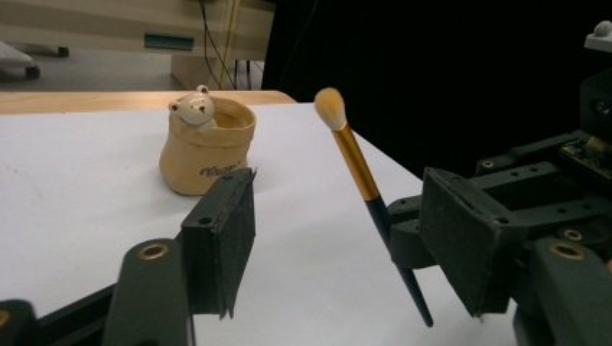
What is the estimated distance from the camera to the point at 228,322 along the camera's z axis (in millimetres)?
215

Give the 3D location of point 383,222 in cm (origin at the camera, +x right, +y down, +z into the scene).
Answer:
(3.4, 2.2, 13.9)

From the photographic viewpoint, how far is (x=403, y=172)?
47.9 centimetres

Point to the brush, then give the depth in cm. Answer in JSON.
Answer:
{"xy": [357, 169], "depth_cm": 12.2}

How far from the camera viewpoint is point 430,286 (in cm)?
29.9

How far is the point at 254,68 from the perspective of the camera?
190.5 centimetres

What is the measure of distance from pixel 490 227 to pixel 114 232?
26.3 cm

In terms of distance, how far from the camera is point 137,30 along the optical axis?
4.226ft

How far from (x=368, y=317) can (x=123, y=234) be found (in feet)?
0.679

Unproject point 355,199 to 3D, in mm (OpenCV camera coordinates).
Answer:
(60, 32, 381)

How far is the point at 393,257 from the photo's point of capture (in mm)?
146

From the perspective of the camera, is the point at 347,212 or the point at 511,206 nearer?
the point at 511,206

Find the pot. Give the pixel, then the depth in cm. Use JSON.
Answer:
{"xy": [205, 152], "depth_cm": 27.6}

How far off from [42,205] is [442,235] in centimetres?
29.3

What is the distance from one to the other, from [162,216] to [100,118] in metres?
0.175

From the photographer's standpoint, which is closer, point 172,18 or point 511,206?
point 511,206

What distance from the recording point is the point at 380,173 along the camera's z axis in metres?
0.455

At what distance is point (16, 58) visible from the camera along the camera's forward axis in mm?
1404

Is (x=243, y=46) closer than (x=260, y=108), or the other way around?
(x=260, y=108)
